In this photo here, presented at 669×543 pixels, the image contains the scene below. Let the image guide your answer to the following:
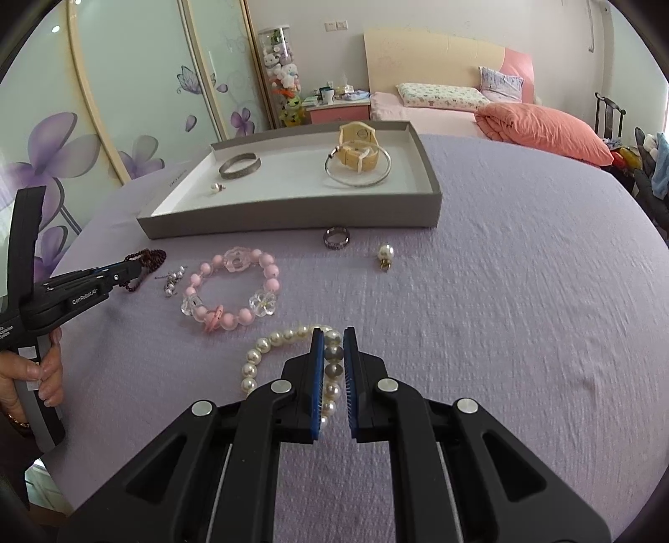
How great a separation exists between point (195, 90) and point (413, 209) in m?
1.502

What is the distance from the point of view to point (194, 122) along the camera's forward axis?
3.529 ft

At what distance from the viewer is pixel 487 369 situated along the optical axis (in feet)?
0.416

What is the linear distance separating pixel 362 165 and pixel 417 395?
0.849 ft

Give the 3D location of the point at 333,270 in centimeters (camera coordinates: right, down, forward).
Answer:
(0.0, 0.0, 19.3)

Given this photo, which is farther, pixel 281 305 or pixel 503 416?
pixel 281 305

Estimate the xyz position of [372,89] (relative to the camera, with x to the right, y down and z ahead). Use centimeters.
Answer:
(31.0, -145.7, 168.3)

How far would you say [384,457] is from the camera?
0.347 ft

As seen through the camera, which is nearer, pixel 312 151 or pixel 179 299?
pixel 179 299

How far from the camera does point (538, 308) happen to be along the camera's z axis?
14.4 centimetres

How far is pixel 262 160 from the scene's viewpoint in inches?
13.69

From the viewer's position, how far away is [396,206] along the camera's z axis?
0.640ft

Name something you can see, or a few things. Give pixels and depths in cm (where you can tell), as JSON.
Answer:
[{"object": "ring", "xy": [336, 237]}, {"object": "white pearl bracelet", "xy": [266, 346]}, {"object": "pearl earring", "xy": [384, 254], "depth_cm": 18.6}]

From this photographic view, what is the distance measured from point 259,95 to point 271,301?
7.302ft

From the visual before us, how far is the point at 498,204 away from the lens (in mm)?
224

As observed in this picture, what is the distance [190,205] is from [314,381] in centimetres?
30.7

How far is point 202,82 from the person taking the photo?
1.037 metres
